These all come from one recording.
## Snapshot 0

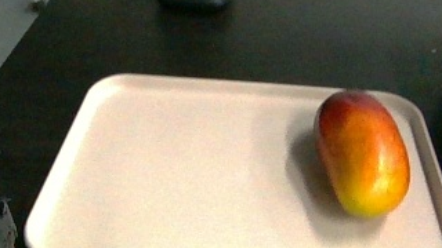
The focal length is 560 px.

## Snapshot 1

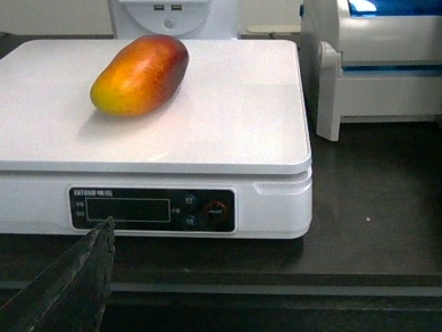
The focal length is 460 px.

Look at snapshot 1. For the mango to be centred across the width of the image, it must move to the right.
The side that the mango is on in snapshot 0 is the right.
